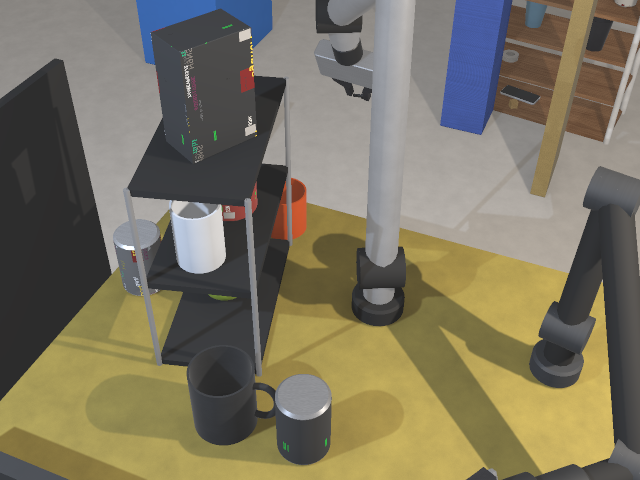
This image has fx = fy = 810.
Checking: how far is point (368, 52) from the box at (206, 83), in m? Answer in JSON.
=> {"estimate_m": 0.460}
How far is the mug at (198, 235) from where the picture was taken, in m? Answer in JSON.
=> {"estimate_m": 1.076}
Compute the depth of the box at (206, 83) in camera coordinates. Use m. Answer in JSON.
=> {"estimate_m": 0.985}
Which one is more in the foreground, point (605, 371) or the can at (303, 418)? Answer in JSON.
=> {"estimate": "can at (303, 418)"}
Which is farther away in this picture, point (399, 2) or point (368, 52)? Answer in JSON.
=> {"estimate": "point (368, 52)"}
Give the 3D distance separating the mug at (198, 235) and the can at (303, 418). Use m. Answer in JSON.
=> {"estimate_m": 0.277}
